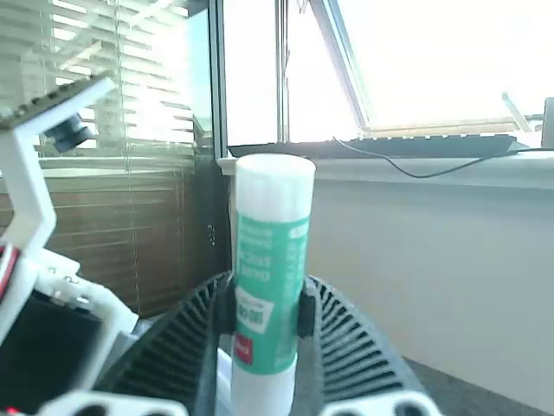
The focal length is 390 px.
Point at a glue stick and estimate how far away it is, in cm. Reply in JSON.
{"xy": [273, 190], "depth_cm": 10.4}
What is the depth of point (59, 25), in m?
0.660
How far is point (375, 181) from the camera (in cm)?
54.0
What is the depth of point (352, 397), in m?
0.077
